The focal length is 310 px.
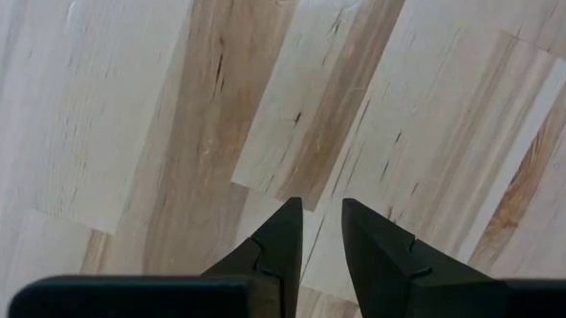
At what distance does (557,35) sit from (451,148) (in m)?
0.071

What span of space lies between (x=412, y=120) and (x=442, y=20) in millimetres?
47

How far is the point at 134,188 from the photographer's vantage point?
154mm

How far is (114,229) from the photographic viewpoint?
0.158m

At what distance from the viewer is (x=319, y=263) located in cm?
16.3

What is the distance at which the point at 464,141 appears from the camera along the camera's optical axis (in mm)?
151

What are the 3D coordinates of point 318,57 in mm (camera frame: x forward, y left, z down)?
(143, -17, -47)

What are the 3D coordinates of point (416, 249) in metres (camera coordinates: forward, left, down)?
(0.067, -0.030, 0.020)

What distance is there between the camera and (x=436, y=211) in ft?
0.519

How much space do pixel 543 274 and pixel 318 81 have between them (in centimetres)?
16.6

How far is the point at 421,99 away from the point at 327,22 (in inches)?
2.27

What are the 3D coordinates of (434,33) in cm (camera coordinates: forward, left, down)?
(14.2, -7.1, -5.8)

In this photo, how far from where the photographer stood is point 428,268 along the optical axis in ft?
0.193

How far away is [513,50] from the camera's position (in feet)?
0.470

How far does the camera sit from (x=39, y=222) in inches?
6.19

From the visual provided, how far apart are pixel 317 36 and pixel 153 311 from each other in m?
0.133

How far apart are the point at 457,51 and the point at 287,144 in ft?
0.302

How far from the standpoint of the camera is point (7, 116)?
0.147 metres
